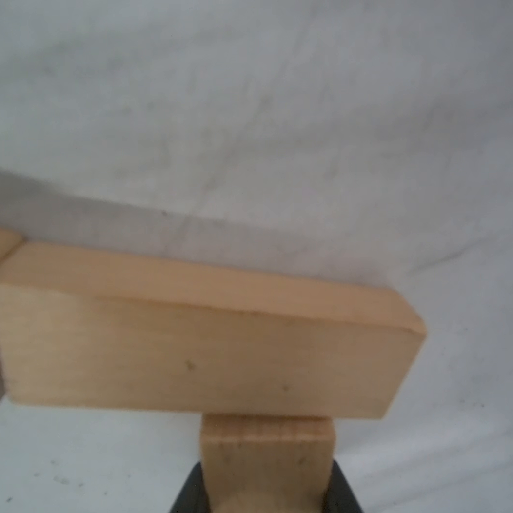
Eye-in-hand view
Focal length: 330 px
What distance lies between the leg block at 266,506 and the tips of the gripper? 1.7 cm
